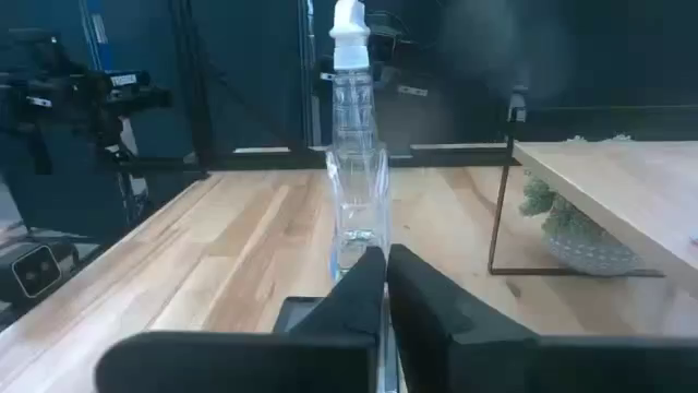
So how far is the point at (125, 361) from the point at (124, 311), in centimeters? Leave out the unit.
39.0
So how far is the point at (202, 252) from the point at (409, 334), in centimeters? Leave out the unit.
42.6
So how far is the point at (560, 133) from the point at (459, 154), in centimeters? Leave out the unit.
42.3
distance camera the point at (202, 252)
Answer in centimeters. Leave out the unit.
45.2
